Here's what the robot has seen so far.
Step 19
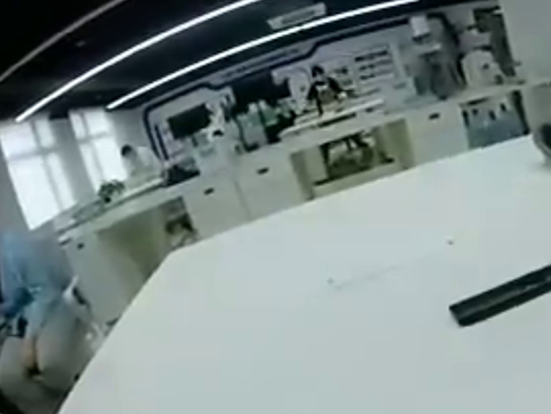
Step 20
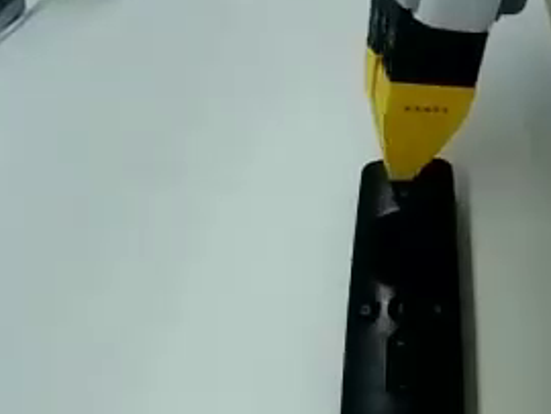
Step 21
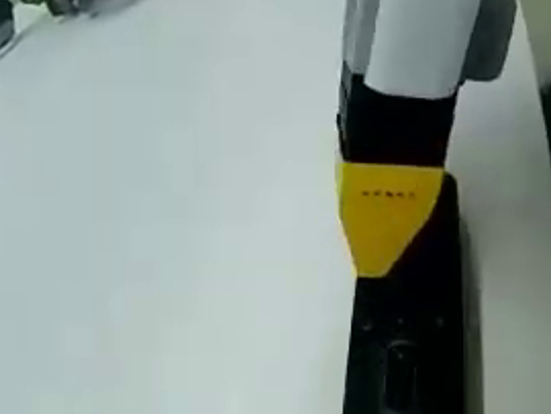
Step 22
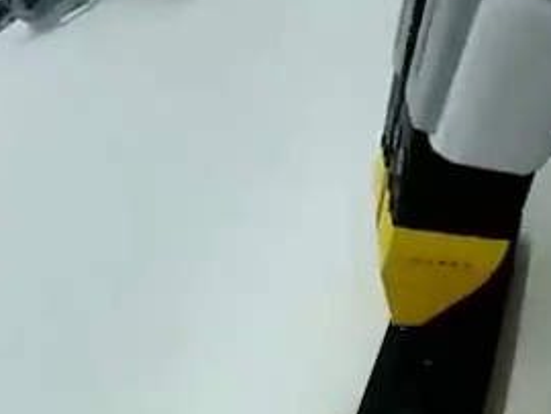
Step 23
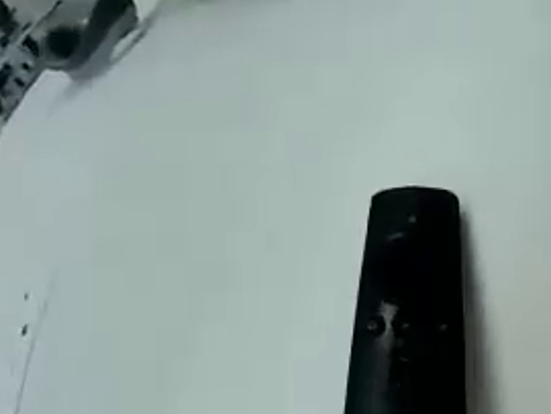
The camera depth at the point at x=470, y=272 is 0.15 m.
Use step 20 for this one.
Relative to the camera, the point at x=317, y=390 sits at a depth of 0.13 m.
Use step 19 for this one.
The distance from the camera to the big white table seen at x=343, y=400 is 0.39 m.
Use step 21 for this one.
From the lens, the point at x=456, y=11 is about 0.07 m away.
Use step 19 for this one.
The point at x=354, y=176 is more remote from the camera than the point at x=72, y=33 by 1.06 m.
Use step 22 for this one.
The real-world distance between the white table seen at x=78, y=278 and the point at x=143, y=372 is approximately 0.07 m.
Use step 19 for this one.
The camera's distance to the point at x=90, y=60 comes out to 3.94 m.
